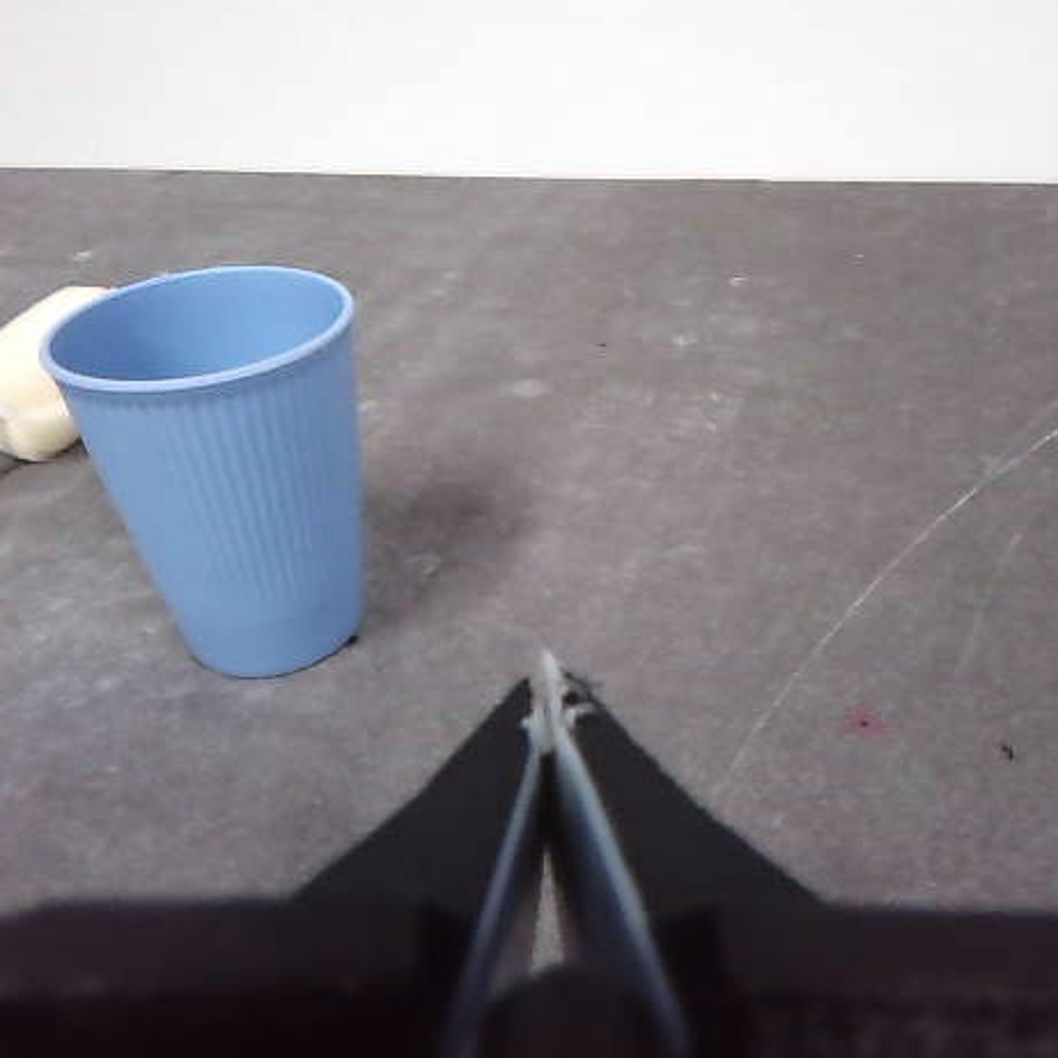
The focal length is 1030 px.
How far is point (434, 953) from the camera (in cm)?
6.1
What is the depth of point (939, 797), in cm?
26.6
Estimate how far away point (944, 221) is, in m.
0.63
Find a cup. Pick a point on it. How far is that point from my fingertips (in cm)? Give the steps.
Where the fingertips would meet: at (549, 703), depth: about 13.4 cm
Cup: at (226, 469), depth: about 26.9 cm
Ahead = object depth - fingertip depth = 26.9 - 13.4 = 13.5 cm
Right of the fingertips: about -8.4 cm
Down from the fingertips: about -3.5 cm
Straight-line distance = sqrt(ahead^2 + right^2 + down^2) = sqrt(13.5^2 + (-8.4)^2 + (-3.5)^2) = 16.3 cm
